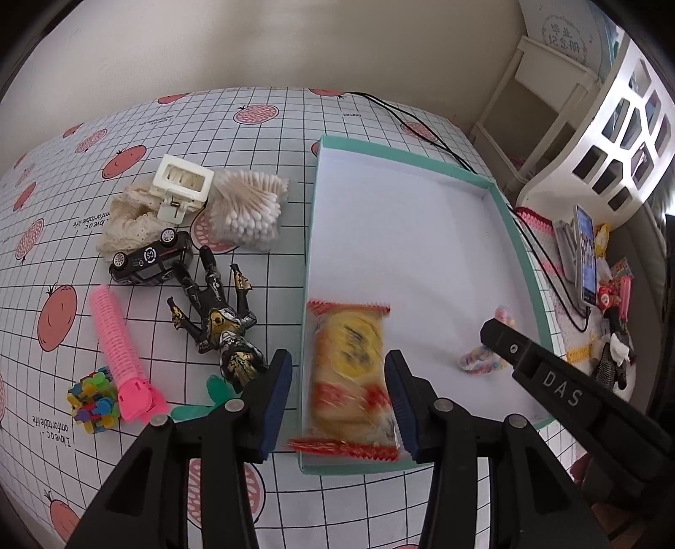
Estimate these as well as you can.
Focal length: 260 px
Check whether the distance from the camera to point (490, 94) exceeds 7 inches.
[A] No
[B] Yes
[B] Yes
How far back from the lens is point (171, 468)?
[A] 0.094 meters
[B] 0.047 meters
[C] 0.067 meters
[B] 0.047 meters
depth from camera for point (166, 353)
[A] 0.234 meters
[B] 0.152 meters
[B] 0.152 meters
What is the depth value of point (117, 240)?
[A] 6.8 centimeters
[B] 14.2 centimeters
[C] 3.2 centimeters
[B] 14.2 centimeters
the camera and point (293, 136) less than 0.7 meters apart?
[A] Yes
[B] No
[A] Yes
